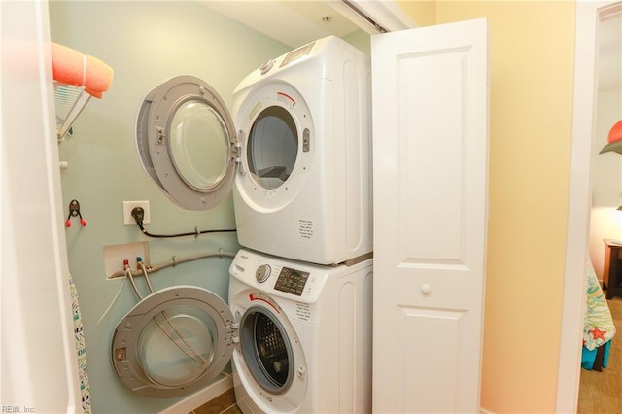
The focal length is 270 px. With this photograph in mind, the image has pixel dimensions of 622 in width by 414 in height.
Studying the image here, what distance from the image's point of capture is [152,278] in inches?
58.1

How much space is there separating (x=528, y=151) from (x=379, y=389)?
1.31 metres

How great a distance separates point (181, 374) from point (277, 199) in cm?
98

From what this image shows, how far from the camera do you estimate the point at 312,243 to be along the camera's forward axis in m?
1.14

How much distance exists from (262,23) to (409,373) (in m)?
2.18

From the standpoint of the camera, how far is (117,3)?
1.32m

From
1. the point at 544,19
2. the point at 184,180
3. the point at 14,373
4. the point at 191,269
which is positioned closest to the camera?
the point at 14,373

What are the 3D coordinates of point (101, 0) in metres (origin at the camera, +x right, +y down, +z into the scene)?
(-0.99, -0.97, 1.27)

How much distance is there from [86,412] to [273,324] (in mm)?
747

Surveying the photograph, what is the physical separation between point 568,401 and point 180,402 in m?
1.97

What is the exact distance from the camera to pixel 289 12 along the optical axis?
1643mm

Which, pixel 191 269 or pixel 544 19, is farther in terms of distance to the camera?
pixel 191 269

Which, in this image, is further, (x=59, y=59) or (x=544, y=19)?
(x=544, y=19)

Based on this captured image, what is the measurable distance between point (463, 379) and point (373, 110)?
1.21 metres

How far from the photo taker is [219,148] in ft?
3.88

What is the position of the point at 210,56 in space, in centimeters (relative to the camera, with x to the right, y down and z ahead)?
(-62, -93, 167)

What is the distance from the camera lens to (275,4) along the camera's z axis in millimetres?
1581

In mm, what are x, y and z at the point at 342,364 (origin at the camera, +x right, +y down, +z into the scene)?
(141, 703, 1201)

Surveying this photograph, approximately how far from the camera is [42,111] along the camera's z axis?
405mm

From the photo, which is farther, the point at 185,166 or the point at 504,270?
the point at 504,270

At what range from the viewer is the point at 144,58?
4.66 feet

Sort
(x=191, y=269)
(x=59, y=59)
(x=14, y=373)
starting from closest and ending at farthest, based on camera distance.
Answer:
(x=14, y=373), (x=59, y=59), (x=191, y=269)

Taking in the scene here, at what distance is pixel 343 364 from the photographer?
1206 millimetres
